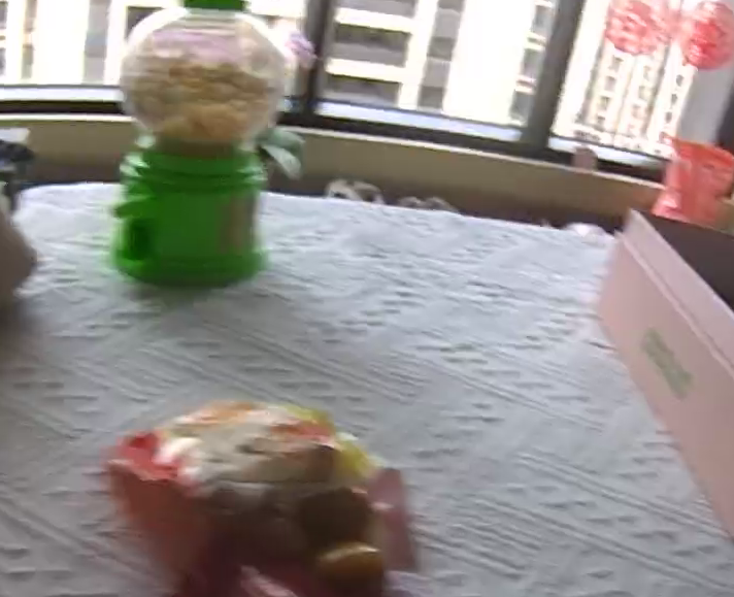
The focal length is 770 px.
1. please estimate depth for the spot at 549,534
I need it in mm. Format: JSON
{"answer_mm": 262}
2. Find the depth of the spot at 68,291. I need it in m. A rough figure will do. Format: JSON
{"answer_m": 0.37}
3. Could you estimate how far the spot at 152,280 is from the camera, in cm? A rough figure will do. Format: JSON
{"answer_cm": 38}
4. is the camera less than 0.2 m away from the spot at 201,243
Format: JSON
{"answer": false}
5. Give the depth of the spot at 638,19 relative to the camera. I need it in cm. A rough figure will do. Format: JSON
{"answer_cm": 214}
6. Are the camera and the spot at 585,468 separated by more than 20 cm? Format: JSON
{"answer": true}
